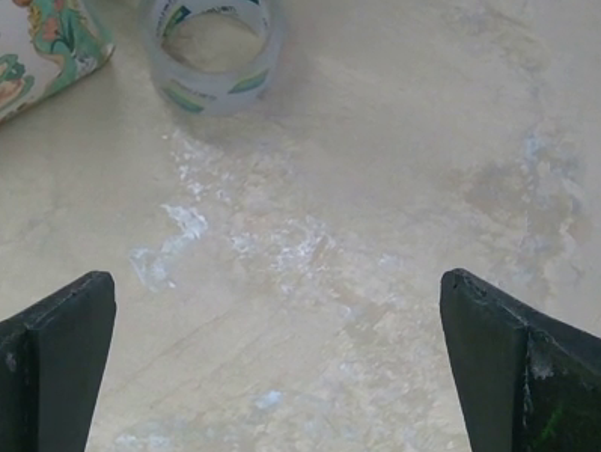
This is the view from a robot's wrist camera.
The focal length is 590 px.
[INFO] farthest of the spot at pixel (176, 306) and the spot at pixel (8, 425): the spot at pixel (176, 306)
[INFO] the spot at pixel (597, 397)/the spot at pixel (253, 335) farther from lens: the spot at pixel (253, 335)
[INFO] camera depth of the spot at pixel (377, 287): 39.2 cm
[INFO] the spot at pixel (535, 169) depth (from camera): 42.8 cm
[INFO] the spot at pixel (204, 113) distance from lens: 40.8 cm
